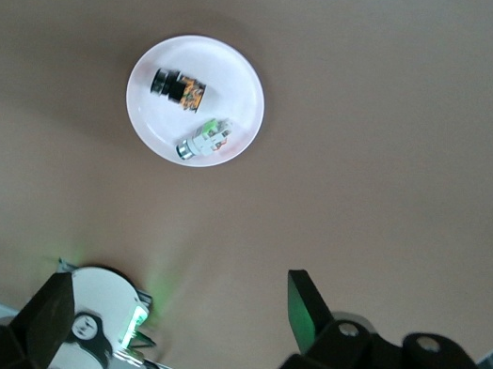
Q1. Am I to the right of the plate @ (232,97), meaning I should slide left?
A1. No.

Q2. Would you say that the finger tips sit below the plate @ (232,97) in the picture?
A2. Yes.

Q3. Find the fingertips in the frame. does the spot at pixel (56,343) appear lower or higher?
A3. Lower.

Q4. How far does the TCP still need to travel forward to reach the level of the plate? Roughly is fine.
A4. Approx. 33 centimeters.

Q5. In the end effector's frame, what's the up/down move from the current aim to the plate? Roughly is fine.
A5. Up 9 centimeters.

